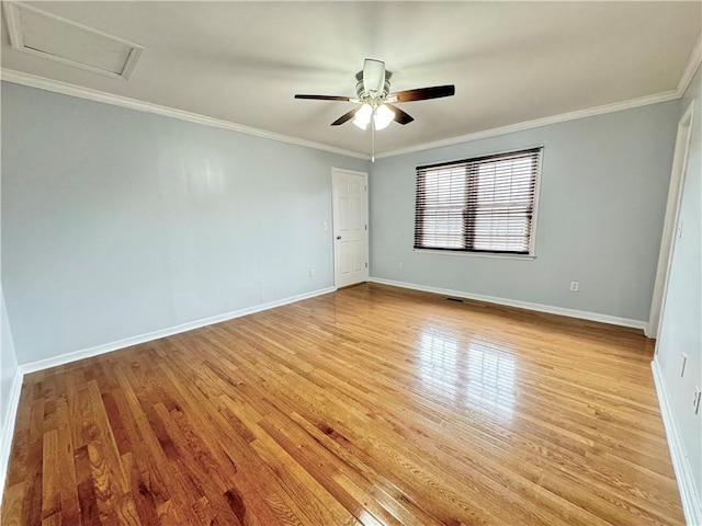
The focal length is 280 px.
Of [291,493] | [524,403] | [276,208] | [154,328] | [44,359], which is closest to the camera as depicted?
[291,493]

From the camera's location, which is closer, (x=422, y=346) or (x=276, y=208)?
(x=422, y=346)

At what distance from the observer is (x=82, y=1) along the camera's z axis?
60.1 inches

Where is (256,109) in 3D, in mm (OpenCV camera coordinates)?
(-1001, -1625, 3002)

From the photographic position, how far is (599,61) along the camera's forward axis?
2.15m

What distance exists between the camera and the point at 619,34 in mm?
1825

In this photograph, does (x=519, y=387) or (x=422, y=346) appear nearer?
(x=519, y=387)

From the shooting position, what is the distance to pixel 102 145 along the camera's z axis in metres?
2.64

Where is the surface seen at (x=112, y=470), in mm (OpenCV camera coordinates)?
(-1228, 1070, 1465)

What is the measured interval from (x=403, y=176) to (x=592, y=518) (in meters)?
4.50

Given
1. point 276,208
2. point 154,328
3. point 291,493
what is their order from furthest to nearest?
point 276,208
point 154,328
point 291,493

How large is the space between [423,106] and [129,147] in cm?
297

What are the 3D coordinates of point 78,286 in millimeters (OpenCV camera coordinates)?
(-2499, 216, 2609)

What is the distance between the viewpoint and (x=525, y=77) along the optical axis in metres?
2.38

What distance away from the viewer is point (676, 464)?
4.59ft

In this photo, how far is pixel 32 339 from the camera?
7.98ft

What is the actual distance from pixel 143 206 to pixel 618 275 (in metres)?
5.14

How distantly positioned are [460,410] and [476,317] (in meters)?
1.90

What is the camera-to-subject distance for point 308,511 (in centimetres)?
124

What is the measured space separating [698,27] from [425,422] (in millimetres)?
2948

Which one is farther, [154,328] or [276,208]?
[276,208]

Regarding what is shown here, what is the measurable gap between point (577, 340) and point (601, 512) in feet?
6.72

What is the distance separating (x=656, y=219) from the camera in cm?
289
